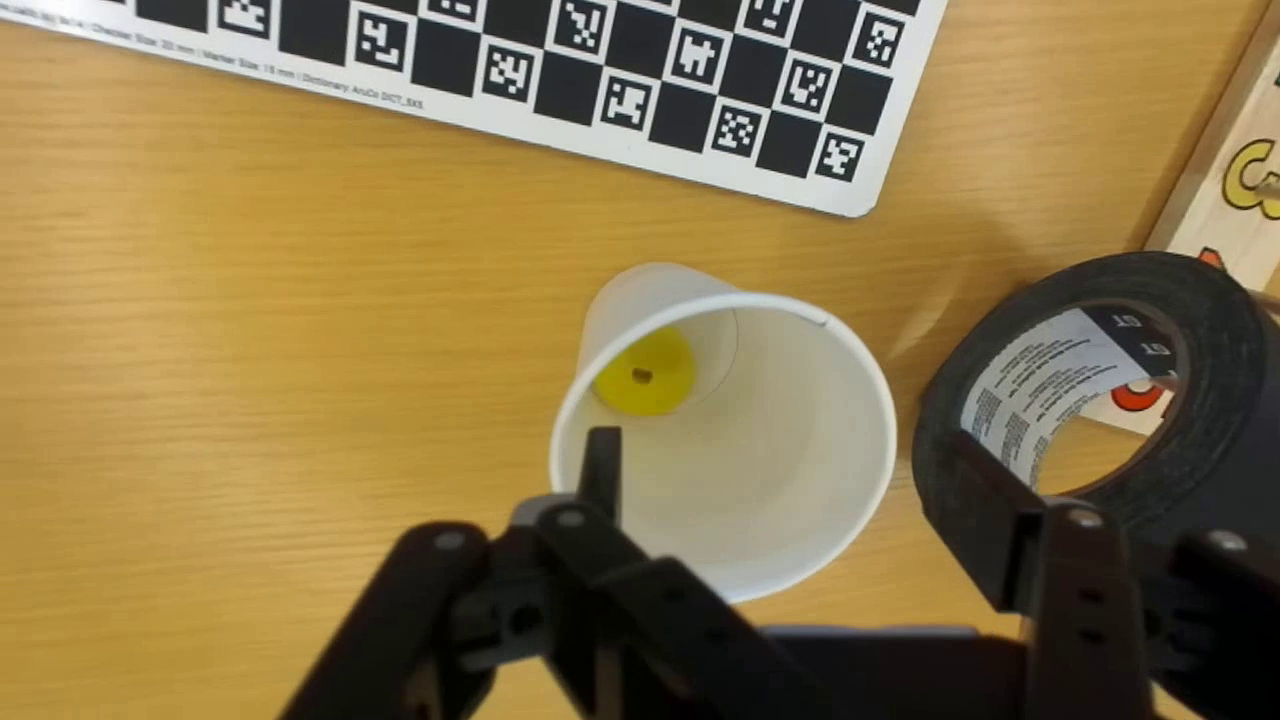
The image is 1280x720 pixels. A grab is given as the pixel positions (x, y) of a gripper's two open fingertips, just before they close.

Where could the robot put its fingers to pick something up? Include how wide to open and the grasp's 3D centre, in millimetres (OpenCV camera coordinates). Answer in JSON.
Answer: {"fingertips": [[676, 550], [865, 319]], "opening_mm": 89, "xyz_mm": [36, 22, 215]}

